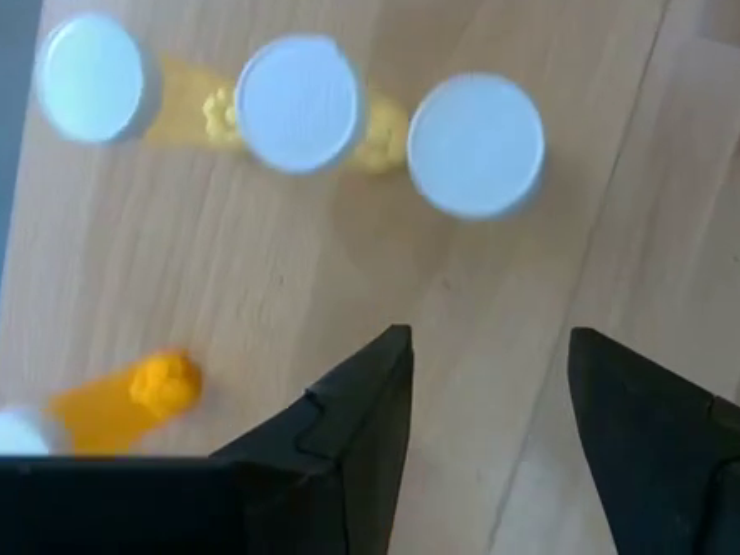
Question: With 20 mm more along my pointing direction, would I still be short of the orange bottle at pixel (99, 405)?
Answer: yep

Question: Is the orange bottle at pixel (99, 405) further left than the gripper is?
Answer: yep

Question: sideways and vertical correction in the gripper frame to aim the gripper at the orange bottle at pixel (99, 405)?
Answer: left 111 mm, then down 36 mm

